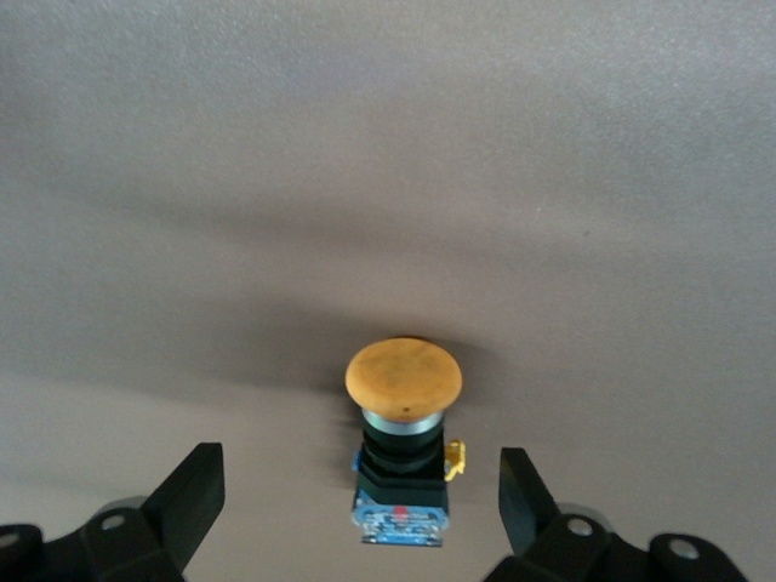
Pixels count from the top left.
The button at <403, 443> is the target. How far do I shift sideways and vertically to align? right: 14 mm / up: 15 mm
